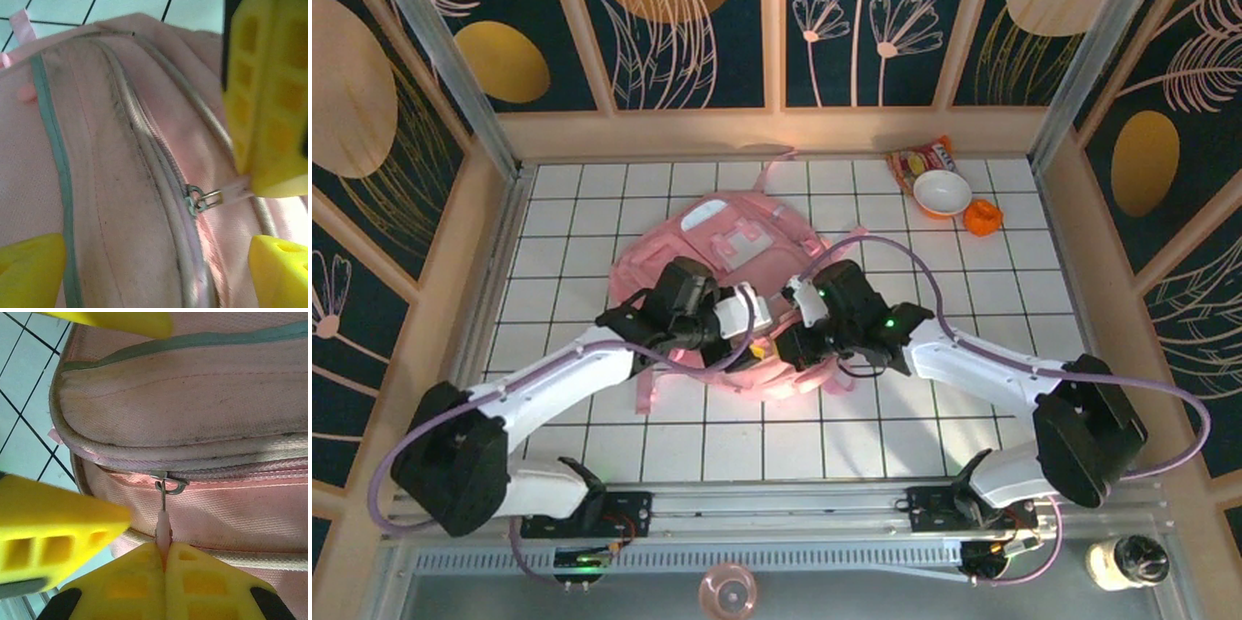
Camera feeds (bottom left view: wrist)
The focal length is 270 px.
Give the sideways, vertical and forward/back distances from the fingertips to the metal zip slider at (169,485). I need it in centimetres. Just the number. Count right and up and forward as positive. Answer: [0.3, 1.6, 2.2]
